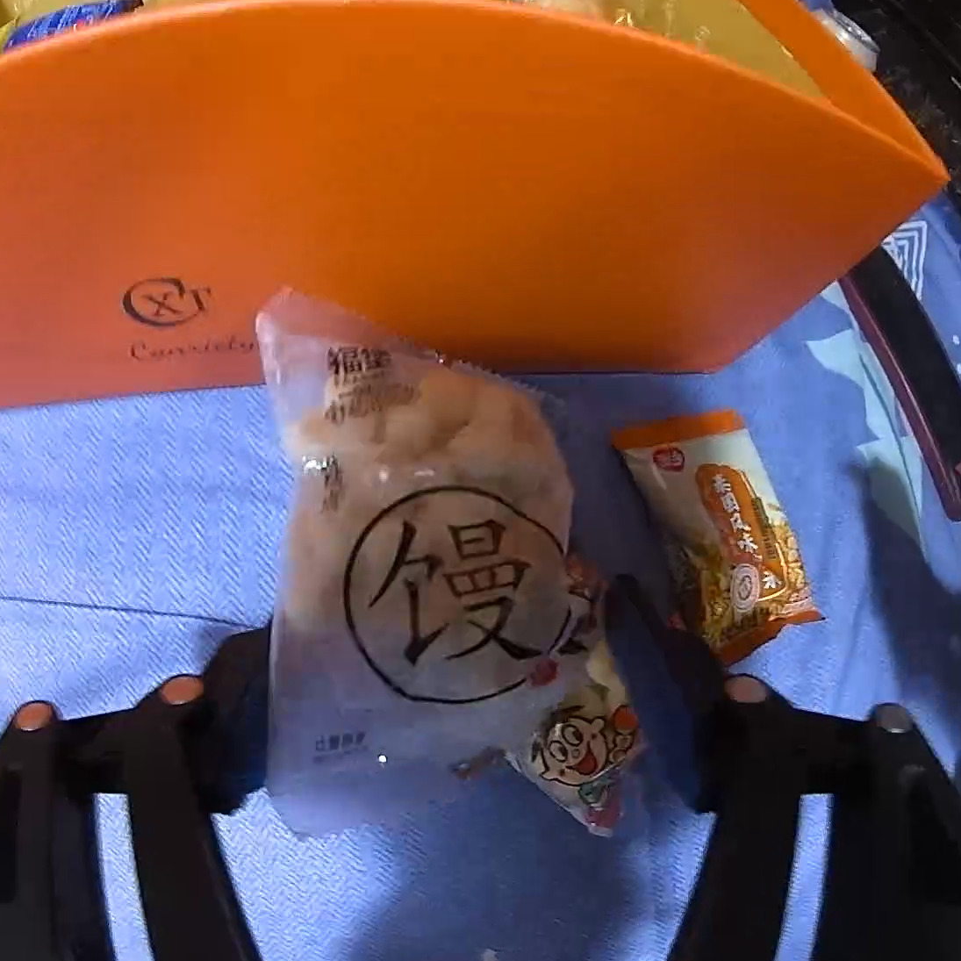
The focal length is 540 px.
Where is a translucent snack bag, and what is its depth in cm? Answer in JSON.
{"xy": [428, 614], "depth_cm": 8.9}
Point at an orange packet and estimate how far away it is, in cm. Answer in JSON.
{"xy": [735, 559], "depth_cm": 14.3}
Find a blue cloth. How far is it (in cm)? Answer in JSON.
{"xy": [73, 559], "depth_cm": 12.4}
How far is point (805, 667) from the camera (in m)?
0.15
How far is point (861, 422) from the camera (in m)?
0.19
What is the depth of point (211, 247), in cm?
8.7
